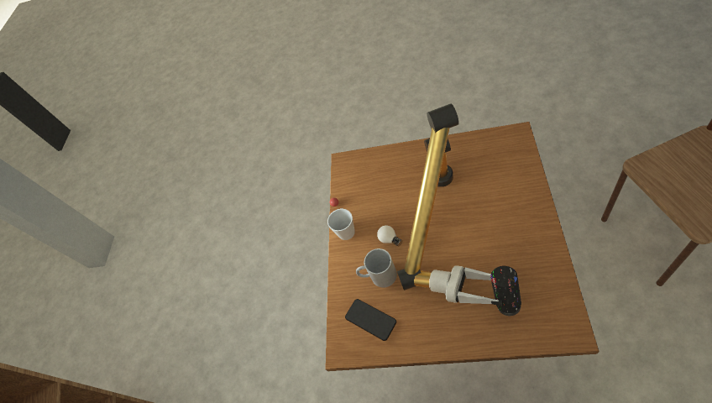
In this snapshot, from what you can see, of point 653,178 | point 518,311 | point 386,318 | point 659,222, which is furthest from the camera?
point 659,222

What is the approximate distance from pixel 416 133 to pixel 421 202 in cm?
164.9

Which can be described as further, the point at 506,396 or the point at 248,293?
the point at 248,293

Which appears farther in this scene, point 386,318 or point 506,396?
point 506,396

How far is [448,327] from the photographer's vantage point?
127.9 centimetres

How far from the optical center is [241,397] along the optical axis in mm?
2182

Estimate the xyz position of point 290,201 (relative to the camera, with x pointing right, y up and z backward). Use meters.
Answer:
(-0.408, -0.003, -2.765)

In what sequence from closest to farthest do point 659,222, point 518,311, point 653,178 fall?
1. point 518,311
2. point 653,178
3. point 659,222

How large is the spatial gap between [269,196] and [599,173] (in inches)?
75.75

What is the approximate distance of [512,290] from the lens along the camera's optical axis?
114.7 cm

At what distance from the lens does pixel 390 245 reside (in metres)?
1.467

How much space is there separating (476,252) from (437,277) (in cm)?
19.1

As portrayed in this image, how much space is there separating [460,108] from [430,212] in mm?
1771

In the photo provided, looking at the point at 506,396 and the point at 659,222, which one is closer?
the point at 506,396

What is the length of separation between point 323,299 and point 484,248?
3.919 feet

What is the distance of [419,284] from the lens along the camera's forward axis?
4.288 feet

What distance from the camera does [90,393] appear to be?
188.8 cm

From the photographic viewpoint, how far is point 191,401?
2.230 m

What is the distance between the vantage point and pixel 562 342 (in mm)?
1188

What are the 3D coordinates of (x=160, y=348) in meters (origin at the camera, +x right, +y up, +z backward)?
(-1.076, -0.813, -2.431)

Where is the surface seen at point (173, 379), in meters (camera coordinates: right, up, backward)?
(-0.960, -0.934, -2.319)

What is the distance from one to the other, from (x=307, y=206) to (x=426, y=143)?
1.425 metres

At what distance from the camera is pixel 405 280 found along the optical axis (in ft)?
4.305
